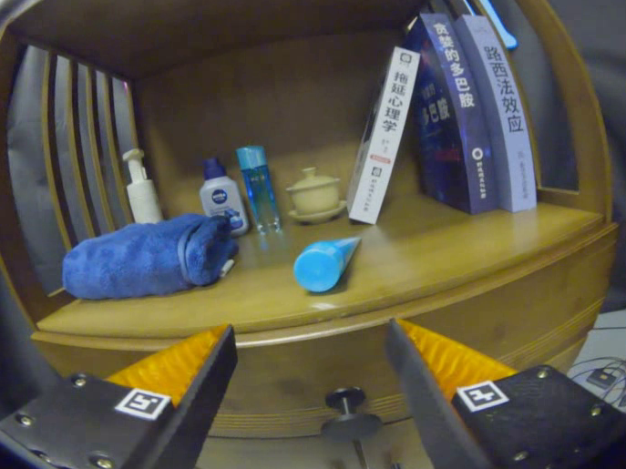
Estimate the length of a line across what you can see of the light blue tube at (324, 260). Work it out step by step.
Actual span ≈ 3.2 cm
Opposite edges: (303, 250), (346, 271)
Span in the image = √((346 - 303)² + (271 - 250)²) = 48 px
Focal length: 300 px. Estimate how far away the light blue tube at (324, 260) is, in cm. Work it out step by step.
Distance = focal length × actual span / span in the image = 300 × 3.2 / 48 = 20.0 cm
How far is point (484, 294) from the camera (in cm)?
16.2
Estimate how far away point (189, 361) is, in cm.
10.1
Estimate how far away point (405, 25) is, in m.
0.43
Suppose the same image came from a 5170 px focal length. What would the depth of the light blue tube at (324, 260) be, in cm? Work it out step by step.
Distance = focal length × actual span / span in the image = 5170 × 3.2 / 48 = 344.7 cm
